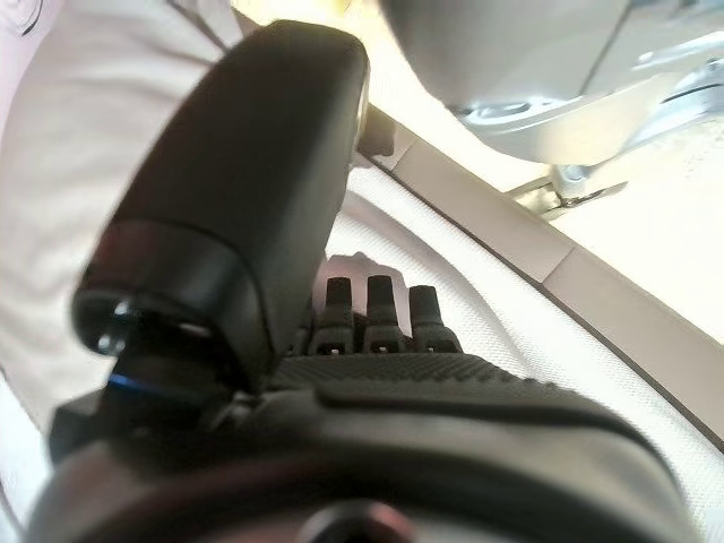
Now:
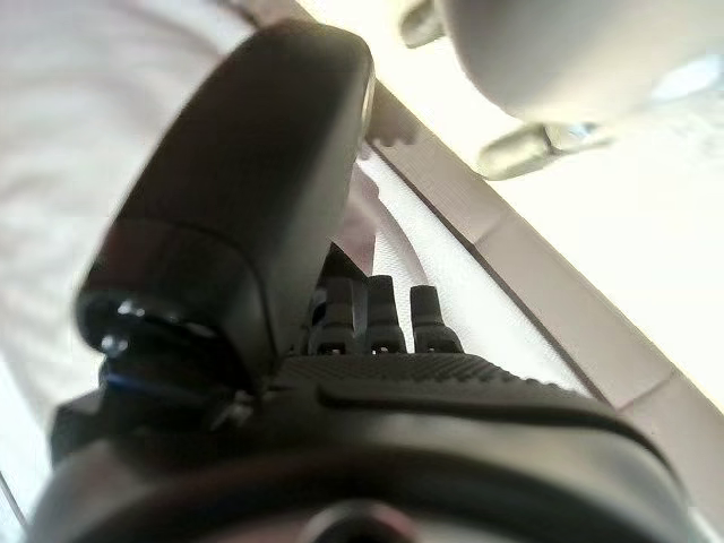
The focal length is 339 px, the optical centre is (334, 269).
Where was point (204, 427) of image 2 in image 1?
on the gripper
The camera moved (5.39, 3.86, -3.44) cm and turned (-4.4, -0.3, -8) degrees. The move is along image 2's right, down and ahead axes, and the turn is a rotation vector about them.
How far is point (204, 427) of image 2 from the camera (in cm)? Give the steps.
In image 1: it moves with the camera, so can't triangulate
Depth by eye ≈ 5.5 cm
